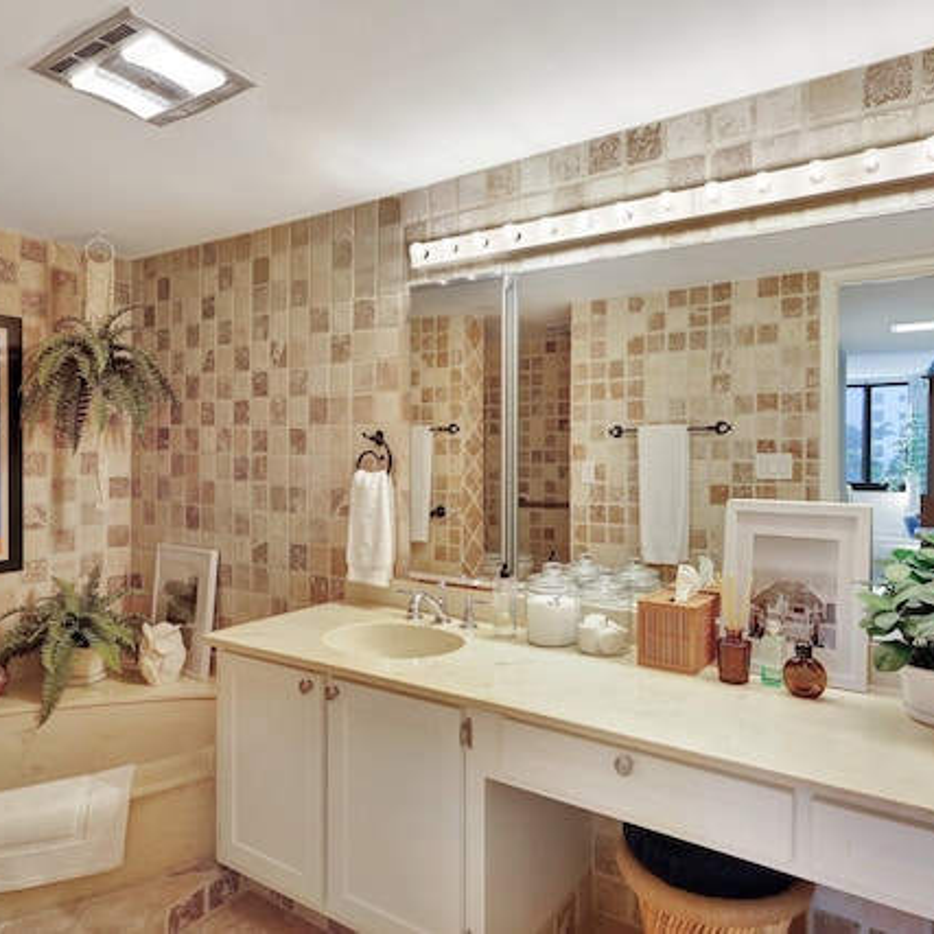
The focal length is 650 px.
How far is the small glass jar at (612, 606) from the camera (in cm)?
187.9
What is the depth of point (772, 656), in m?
1.50
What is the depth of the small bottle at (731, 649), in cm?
150.2
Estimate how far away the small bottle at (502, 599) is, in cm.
198.1
